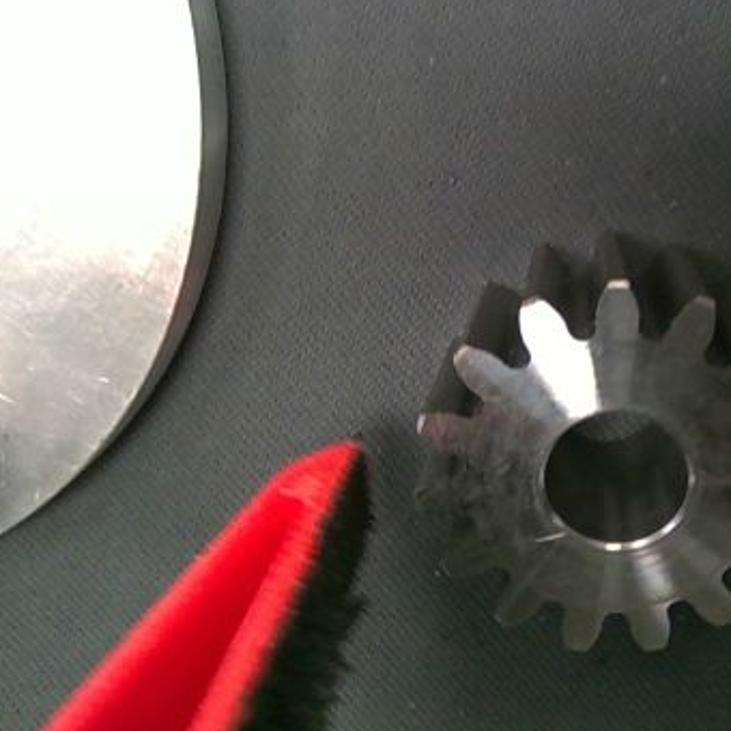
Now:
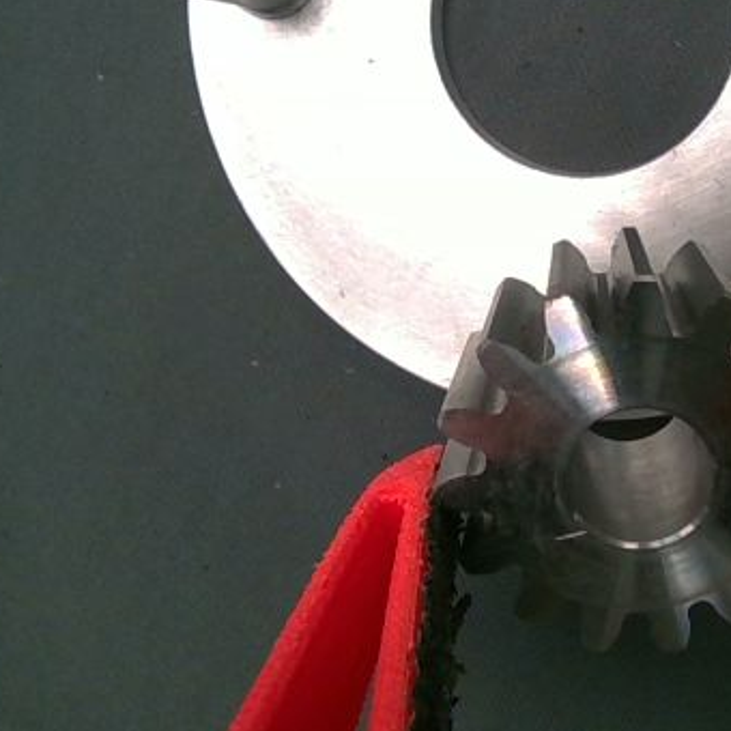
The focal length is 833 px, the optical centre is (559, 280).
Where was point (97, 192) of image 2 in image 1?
out of view
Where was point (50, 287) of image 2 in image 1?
out of view
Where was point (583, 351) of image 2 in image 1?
moved
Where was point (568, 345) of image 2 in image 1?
moved
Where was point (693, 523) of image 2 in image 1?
moved
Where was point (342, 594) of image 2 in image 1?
on the gripper
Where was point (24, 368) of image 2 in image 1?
out of view
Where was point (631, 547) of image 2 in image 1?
moved
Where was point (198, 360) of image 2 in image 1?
out of view
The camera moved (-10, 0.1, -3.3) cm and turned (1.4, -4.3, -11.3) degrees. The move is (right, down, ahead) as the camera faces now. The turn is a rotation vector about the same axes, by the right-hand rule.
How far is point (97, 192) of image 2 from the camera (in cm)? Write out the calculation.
In image 1: out of view, so can't triangulate
Depth ~ 15.6 cm
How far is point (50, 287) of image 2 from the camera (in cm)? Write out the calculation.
In image 1: out of view, so can't triangulate
Depth ~ 16.2 cm
